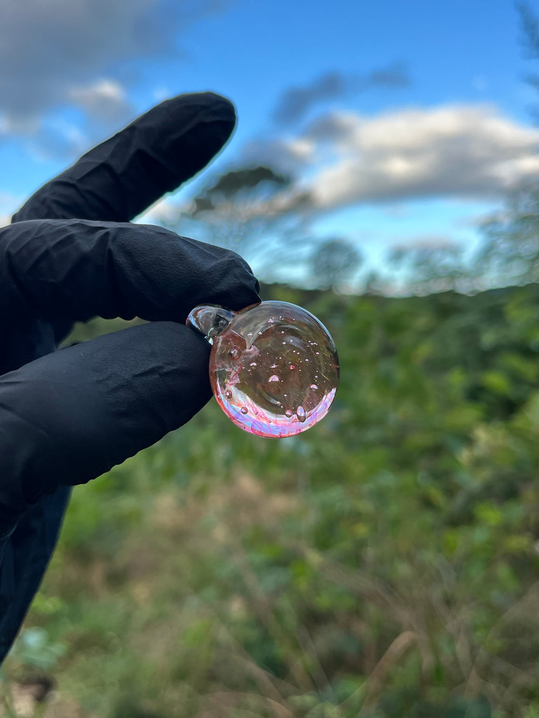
**How much distance separates the camera from the pink glass pendant at (269, 366)? Use a full sentence.**
The pink glass pendant at (269, 366) sits 0.121 metres from the camera.

**Looking at this photo, what's the depth of the point at (124, 265)? Use a full sentence.**
Looking through the camera, the point at (124, 265) is about 0.128 metres away.

**What's the distance from my viewpoint to the point at (244, 277)? Use a full sentence.**
Measured from the camera, the point at (244, 277) is 0.130 metres away.

**the depth at the point at (219, 289)? Use a full sentence.**
Judging by eye, the point at (219, 289) is 0.129 metres from the camera.

